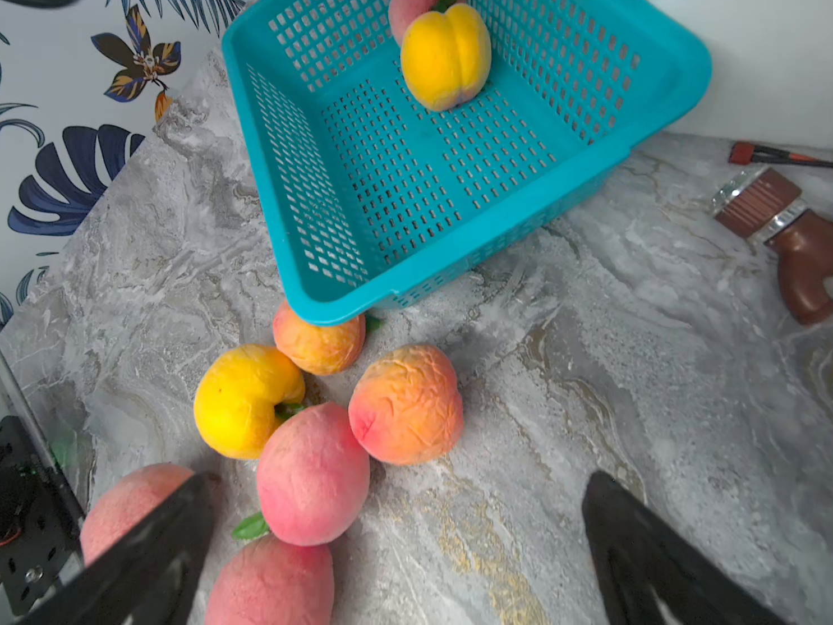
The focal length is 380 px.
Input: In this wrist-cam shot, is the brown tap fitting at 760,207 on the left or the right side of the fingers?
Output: right
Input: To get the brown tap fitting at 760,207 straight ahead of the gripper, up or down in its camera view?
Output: up
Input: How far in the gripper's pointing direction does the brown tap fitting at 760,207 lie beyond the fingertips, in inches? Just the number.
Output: 6.1
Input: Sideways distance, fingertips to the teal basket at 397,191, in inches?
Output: left: 0.3
